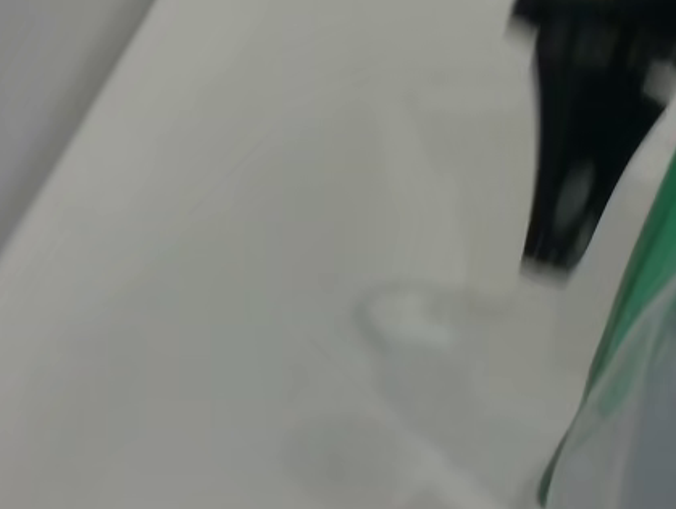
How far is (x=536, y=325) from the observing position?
0.426m

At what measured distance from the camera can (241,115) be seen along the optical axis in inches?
20.60

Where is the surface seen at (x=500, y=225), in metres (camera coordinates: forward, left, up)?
(0.463, -0.077, 0.014)

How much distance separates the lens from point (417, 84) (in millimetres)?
535

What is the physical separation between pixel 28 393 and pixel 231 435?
84 mm

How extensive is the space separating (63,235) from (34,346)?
6.5 cm

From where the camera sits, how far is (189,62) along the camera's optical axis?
0.555 metres

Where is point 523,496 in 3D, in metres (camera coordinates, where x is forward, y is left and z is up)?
(0.373, -0.071, -0.093)

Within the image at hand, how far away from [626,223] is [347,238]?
0.134 m

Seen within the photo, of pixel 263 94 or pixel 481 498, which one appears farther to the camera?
pixel 263 94

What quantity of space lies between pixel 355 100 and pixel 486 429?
20.9 cm

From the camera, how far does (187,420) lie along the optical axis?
0.395 m

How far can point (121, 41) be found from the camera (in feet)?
1.862

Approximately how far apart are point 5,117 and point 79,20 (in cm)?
9.1

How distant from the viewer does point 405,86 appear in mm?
535

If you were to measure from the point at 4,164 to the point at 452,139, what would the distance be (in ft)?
0.715

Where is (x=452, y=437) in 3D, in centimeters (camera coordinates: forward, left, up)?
(39.0, -4.6, -7.3)

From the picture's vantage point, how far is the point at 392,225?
466mm

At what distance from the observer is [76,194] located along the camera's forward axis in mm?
483
